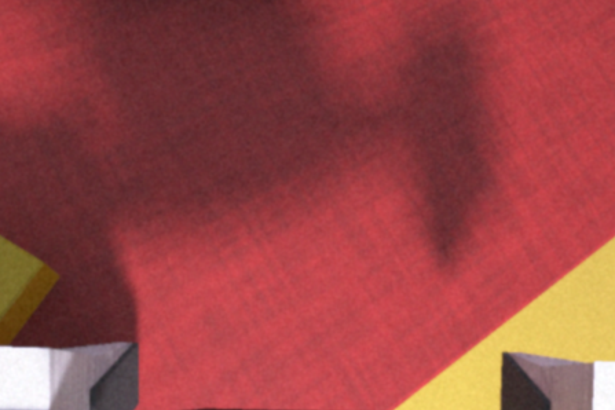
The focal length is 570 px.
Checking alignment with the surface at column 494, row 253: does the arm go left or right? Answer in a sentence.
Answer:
Relative to the end effector, the surface at column 494, row 253 falls on the right.
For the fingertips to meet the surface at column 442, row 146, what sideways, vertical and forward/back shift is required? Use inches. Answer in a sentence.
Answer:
In gripper coordinates, the offset from the fingertips to the surface at column 442, row 146 is 1.7 inches right, 2.3 inches up and 2.3 inches forward.
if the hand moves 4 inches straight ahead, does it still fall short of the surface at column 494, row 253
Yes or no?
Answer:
no
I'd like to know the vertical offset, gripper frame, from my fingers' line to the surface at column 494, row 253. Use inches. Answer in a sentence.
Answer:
Seen from the wrist camera, the surface at column 494, row 253 sits off the gripper axis vertically, at 0.9 inches up.
